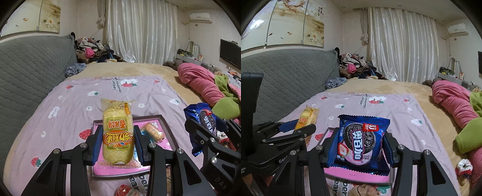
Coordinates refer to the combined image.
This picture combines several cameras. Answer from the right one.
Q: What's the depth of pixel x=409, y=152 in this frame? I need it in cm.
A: 6.4cm.
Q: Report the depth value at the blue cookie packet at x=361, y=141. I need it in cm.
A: 9.5cm.
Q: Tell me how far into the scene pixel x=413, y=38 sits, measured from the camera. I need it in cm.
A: 175.3cm.
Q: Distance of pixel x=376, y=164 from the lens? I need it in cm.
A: 8.2cm.
